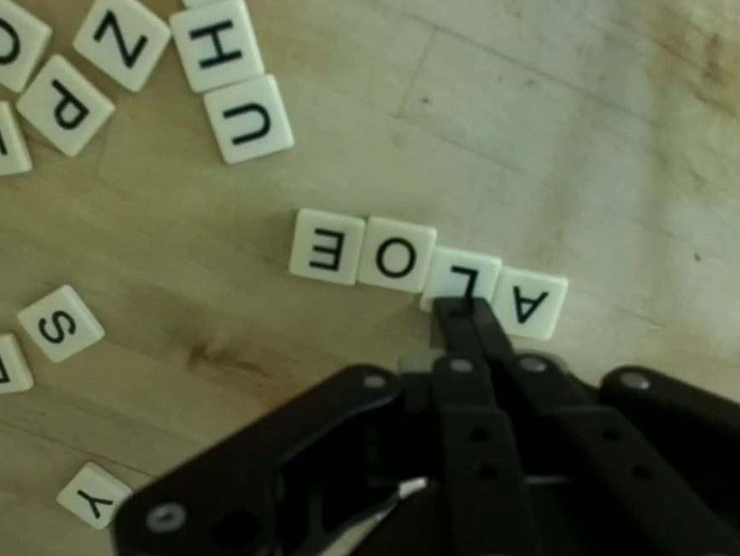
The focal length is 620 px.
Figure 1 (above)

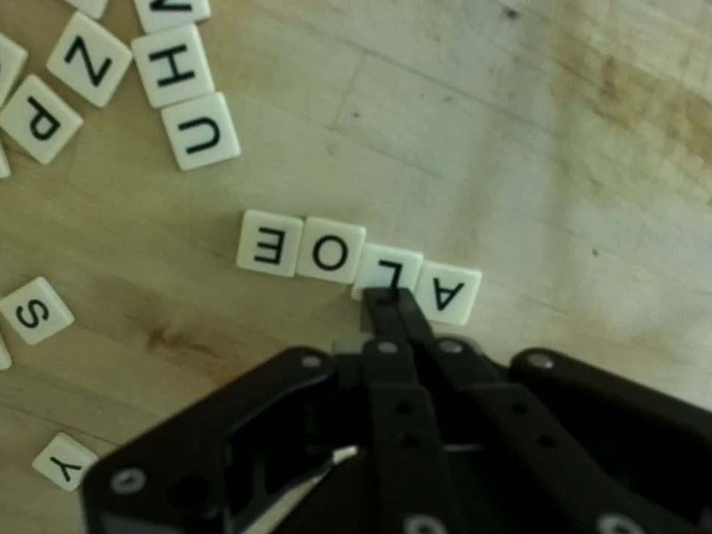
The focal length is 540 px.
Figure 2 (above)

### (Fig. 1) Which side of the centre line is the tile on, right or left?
left

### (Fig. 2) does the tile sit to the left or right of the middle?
left

